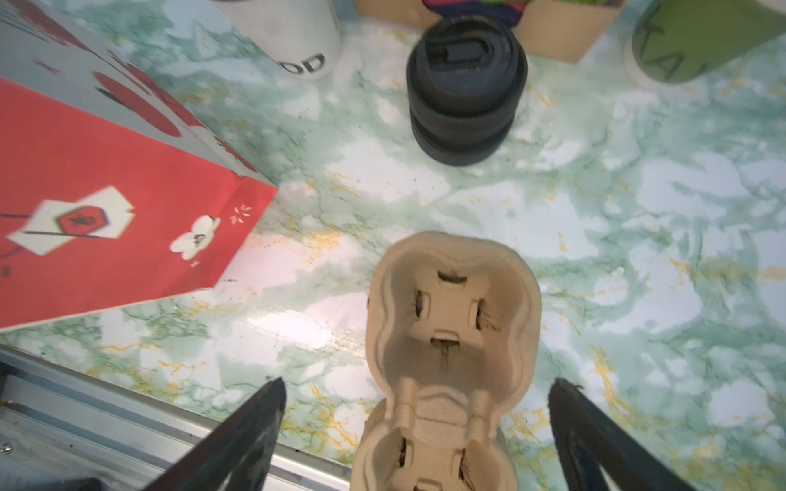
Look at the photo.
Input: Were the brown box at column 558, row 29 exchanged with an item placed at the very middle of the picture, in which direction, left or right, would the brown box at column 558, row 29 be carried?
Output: Left.
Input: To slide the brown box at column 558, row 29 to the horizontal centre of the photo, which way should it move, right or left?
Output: Left.
